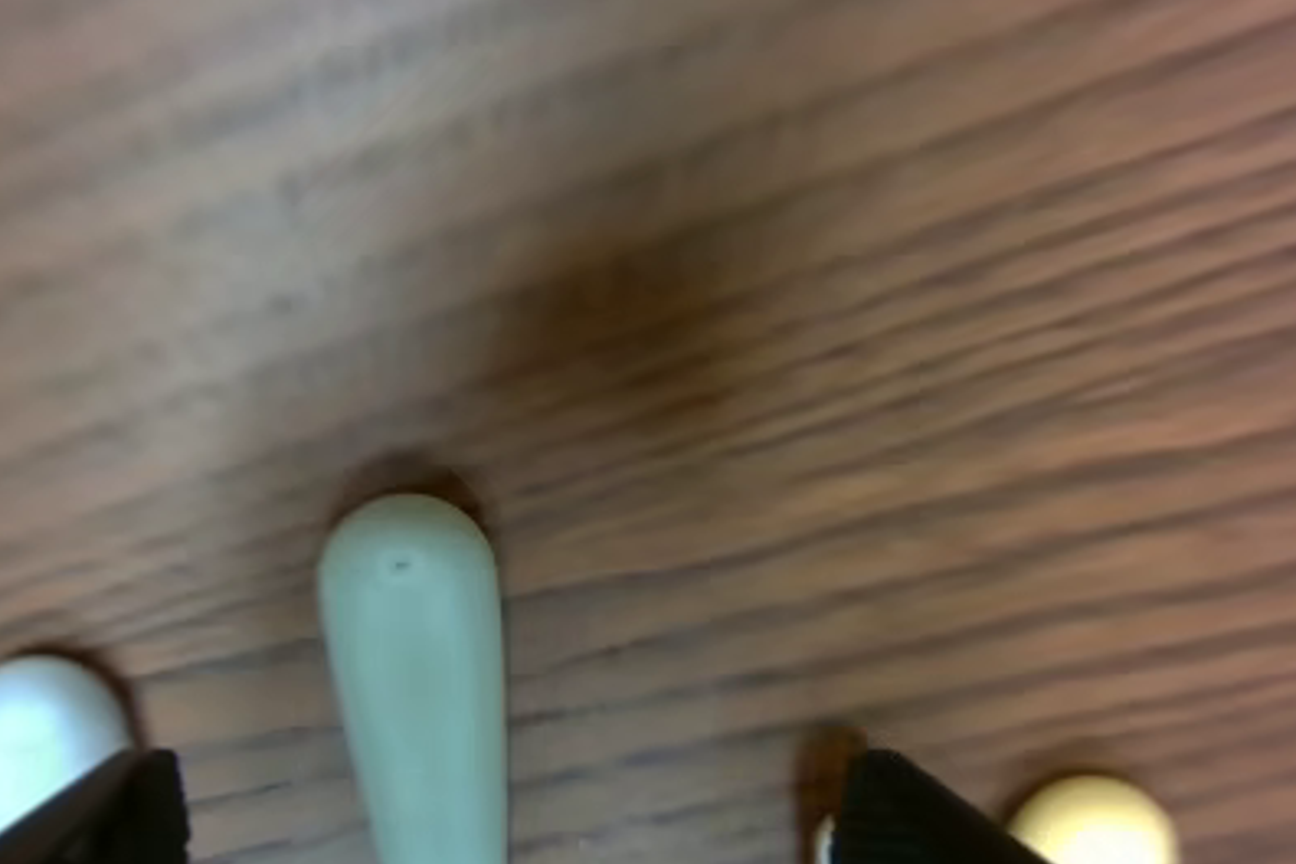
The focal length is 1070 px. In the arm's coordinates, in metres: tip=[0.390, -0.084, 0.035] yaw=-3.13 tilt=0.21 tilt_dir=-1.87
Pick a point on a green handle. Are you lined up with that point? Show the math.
Green handle: pixel (414, 721)
Spot straight below the gripper: (470, 621)
Error right in the picture ≈ -0.007 m
Error up in the picture ≈ -0.014 m
Picture right, in the arm's axes = (cos(yaw), sin(yaw)) = (cos(-3.13), sin(-3.13)) = (-1.000, -0.012)
Picture up, in the arm's axes = (-sin(yaw), cos(yaw)) = (0.012, -1.000)
Move = error right * picture right + error up * picture up = -0.007 * (-1.000, -0.012) + (-0.014) * (0.012, -1.000) = (0.007, 0.014) m
New position = tip + move = (0.390, -0.084) + (0.007, 0.014) = (0.397, -0.070) m
Distance to move = sqrt(0.007^2 + 0.014^2) = 0.016 m
Lined up (within 0.02 m)? 0.016 < 0.02, so yes
